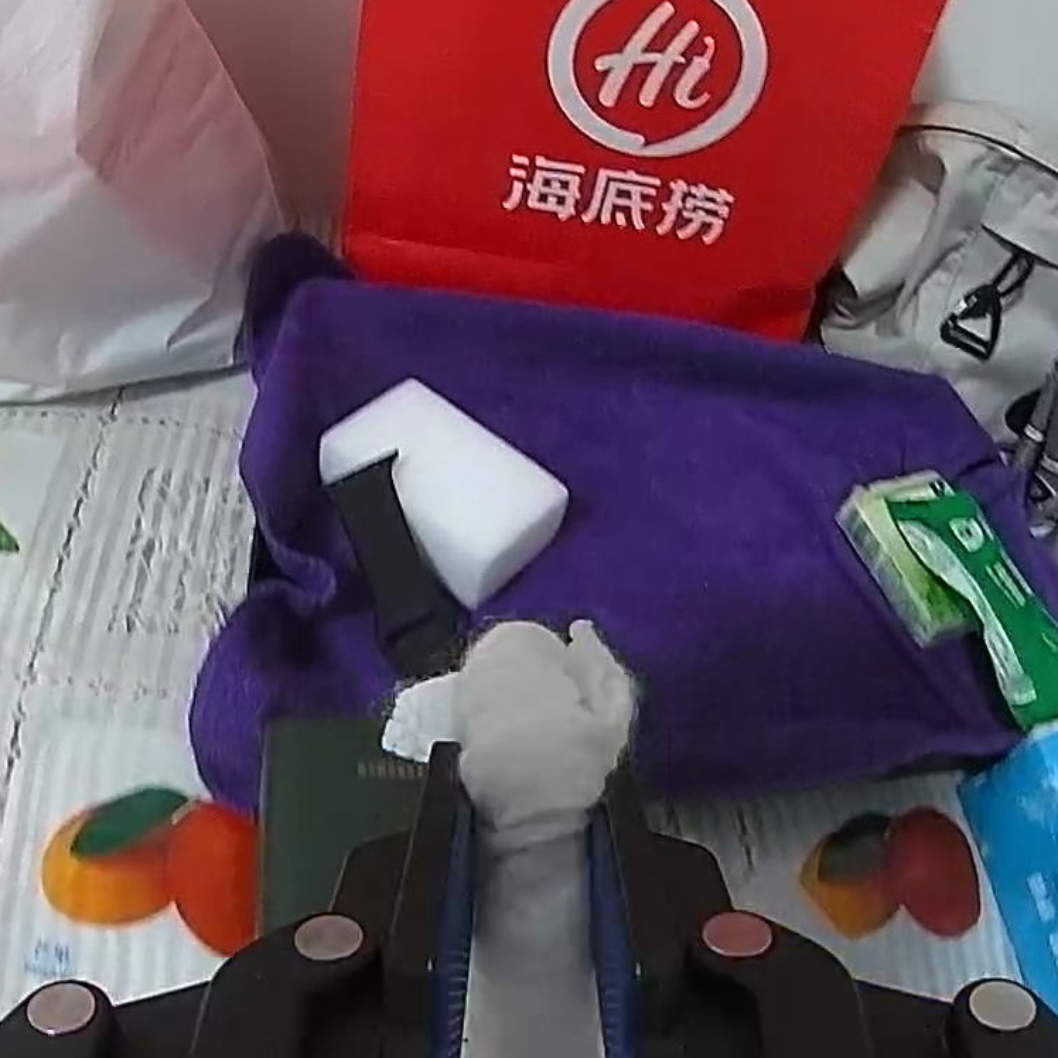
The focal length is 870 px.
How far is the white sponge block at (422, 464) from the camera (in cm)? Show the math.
Real size: about 8.4 cm
Edge pixels: (361, 409), (531, 561)
Apparent size = sqrt((531 - 361)^2 + (561 - 409)^2) = 228 px
Distance from the camera = focal length * real size / apparent size = 870 * 8.4 / 228 = 32.1 cm
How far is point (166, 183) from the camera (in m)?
0.27
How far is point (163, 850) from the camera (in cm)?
23.8
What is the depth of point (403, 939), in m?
0.07
